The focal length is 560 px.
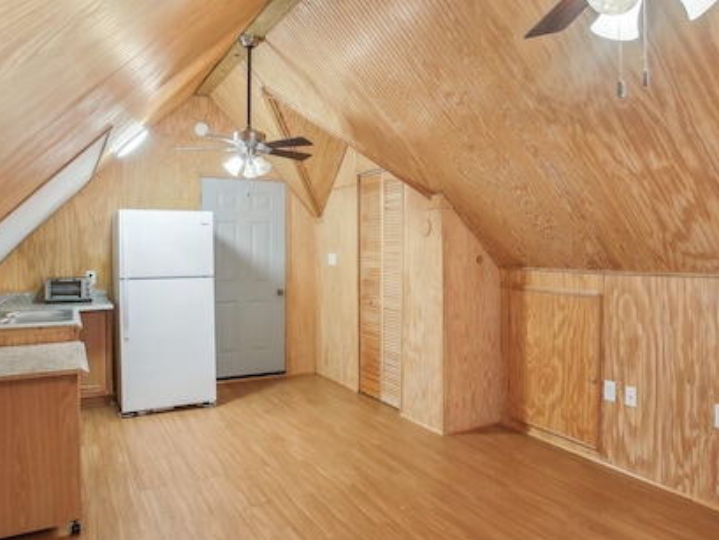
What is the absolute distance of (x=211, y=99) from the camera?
228 inches

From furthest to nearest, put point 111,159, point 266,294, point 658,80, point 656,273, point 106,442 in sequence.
1. point 266,294
2. point 111,159
3. point 106,442
4. point 656,273
5. point 658,80

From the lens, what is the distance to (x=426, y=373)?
4479mm

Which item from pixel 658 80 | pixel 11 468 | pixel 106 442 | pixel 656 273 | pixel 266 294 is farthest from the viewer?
pixel 266 294

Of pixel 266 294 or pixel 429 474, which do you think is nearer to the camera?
pixel 429 474

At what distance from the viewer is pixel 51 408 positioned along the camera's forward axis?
278 centimetres

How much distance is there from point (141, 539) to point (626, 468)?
288 centimetres

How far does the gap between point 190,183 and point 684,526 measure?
16.0ft

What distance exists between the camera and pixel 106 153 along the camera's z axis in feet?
14.4

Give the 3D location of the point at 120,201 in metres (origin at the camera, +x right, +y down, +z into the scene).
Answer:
(-2.33, -0.67, 5.43)

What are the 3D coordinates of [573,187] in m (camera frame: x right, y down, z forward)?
(1.21, -0.47, 3.16)

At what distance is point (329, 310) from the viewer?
610 cm

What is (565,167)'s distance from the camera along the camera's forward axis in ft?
10.1

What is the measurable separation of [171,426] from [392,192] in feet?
8.75

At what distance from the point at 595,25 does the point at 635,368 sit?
243 centimetres

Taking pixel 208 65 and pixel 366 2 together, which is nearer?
pixel 366 2

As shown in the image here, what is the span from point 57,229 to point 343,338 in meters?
2.92

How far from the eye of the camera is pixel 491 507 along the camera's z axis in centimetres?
316

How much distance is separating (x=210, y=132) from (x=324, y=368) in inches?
110

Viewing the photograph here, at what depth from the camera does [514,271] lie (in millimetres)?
4412

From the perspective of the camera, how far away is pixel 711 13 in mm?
1940

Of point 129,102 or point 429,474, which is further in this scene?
point 429,474

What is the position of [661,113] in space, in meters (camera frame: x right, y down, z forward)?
(1.30, -0.68, 2.40)
